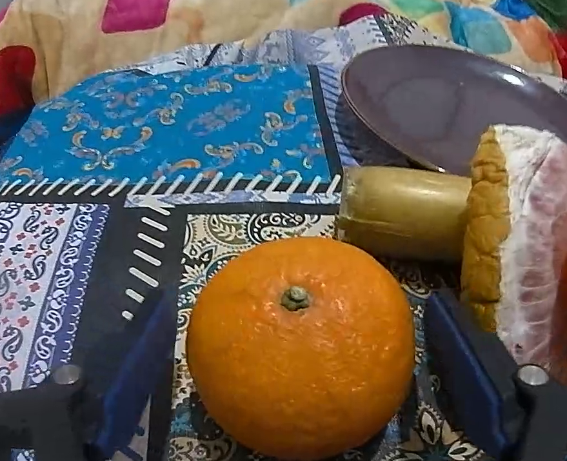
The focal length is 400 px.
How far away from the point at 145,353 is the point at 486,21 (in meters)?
0.673

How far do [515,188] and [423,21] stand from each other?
0.493 m

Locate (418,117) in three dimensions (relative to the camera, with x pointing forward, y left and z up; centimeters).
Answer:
(23.7, -8.7, 7.2)

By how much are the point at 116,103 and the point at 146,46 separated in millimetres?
235

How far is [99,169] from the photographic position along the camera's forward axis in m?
0.201

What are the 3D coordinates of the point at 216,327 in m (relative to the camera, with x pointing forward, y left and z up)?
(0.096, 0.017, -0.024)

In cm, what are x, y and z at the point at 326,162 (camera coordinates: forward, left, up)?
(21.2, -2.3, 3.7)

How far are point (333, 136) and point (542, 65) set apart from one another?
19.61 inches

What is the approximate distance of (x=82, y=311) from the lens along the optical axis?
0.145 m

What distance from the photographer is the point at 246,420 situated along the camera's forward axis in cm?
8.8

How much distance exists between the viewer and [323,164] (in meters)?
0.211

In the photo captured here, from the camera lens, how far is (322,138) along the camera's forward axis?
0.744 feet

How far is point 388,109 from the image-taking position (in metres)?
0.236

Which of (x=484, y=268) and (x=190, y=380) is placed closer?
(x=484, y=268)

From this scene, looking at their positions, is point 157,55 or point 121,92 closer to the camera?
point 121,92

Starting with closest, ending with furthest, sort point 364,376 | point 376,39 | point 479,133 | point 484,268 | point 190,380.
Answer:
point 364,376 < point 484,268 < point 190,380 < point 479,133 < point 376,39

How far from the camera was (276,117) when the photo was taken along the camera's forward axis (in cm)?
23.8

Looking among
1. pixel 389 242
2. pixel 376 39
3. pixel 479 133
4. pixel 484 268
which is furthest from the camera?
pixel 376 39

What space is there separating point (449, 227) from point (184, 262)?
109mm

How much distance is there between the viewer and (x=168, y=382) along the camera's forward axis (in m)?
0.129

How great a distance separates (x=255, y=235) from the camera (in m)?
0.177

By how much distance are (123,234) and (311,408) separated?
0.125 meters

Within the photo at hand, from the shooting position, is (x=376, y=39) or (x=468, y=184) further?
(x=376, y=39)
